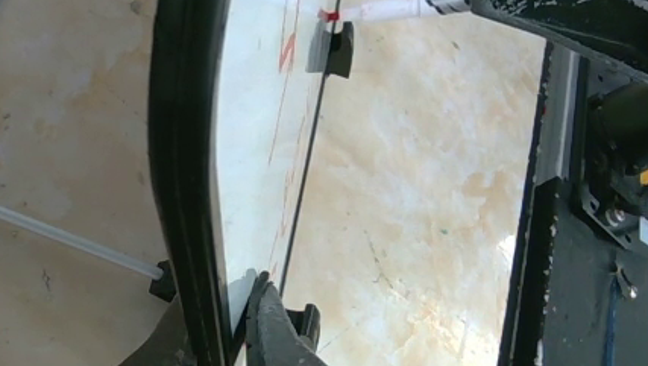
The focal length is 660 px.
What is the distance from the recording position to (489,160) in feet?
1.458

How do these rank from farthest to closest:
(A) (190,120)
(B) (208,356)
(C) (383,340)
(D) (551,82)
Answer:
(D) (551,82), (C) (383,340), (B) (208,356), (A) (190,120)

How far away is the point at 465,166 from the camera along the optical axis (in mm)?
423

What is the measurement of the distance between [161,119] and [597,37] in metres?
0.222

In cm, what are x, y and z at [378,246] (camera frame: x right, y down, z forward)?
(2.6, 3.3, 34.3)

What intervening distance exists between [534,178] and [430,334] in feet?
0.581

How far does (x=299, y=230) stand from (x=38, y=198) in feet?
0.408

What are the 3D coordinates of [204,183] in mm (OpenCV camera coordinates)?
(-14, 0, 76)

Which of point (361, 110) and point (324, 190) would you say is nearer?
point (324, 190)

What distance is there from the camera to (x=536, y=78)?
531 millimetres

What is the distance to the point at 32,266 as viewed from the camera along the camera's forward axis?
22.2cm

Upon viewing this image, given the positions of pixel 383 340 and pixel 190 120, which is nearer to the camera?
pixel 190 120

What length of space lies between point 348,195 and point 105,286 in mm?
145

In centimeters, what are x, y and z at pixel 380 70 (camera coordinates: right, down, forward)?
(3.1, -6.6, 40.3)

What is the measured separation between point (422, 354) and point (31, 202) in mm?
204

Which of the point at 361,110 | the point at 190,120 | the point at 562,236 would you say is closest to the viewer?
the point at 190,120

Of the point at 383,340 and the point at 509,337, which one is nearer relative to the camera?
the point at 383,340

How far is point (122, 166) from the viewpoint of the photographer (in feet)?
0.857

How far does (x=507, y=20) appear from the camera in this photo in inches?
9.90

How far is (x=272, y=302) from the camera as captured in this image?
138mm

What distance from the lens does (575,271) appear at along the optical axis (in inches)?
17.73

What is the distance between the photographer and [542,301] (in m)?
0.415
